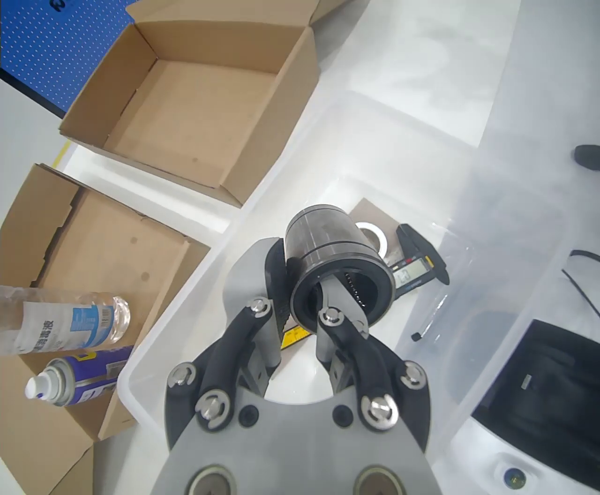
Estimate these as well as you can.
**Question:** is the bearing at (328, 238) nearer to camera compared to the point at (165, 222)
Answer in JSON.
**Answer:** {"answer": true}

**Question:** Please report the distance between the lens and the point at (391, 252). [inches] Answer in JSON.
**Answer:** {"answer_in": 9.2}

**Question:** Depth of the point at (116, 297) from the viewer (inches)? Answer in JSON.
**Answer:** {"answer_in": 10.8}

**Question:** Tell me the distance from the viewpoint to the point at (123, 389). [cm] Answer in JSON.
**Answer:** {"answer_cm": 16.9}

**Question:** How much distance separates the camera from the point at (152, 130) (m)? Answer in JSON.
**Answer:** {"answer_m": 0.341}

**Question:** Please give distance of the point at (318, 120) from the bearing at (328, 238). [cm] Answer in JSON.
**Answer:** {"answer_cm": 13.3}

